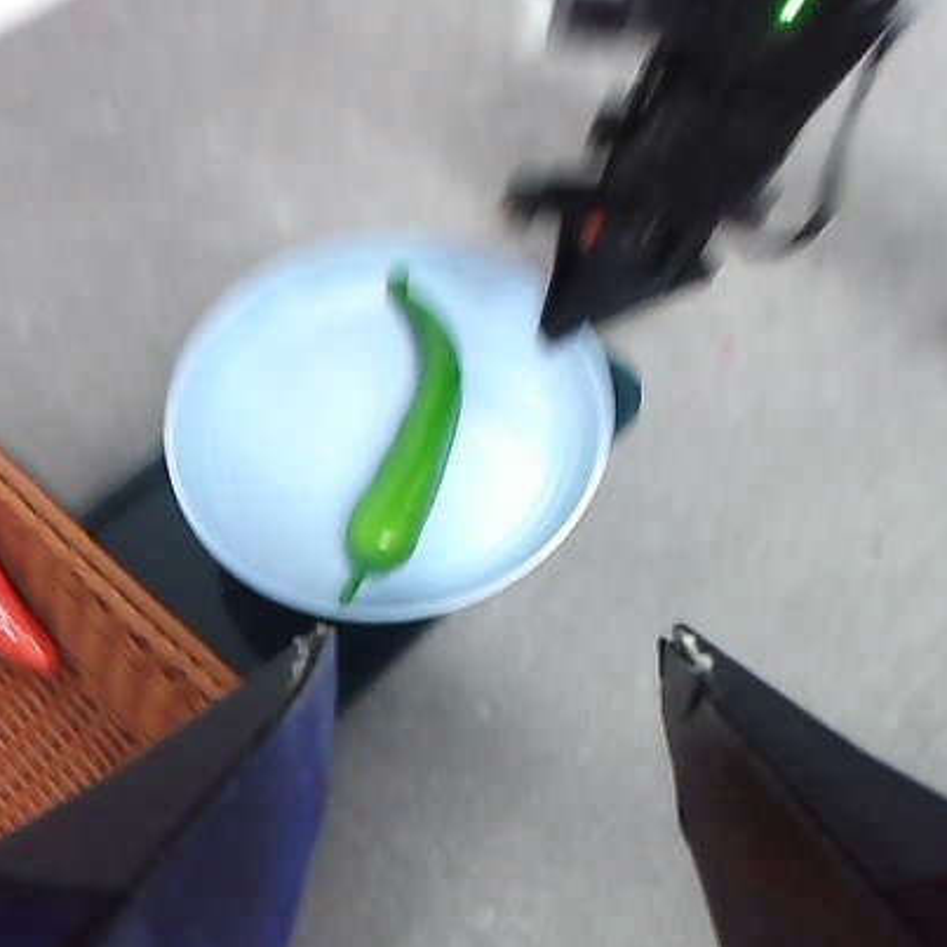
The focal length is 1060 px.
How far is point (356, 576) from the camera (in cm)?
45.9
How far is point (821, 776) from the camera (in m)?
0.092
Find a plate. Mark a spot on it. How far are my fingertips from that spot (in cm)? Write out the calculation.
Where the fingertips would meet: pixel (501, 663), depth ≈ 13.3 cm
Plate: pixel (273, 515), depth ≈ 48.3 cm
Ahead = object depth - fingertip depth = 48.3 - 13.3 = 35.0 cm
Right of the fingertips ≈ -10.3 cm
Down from the fingertips ≈ 0.4 cm
Total distance = √(ahead² + right² + down²) = √(35.0² + (-10.3)² + 0.4²) = 36.5 cm
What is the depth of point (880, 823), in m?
0.084
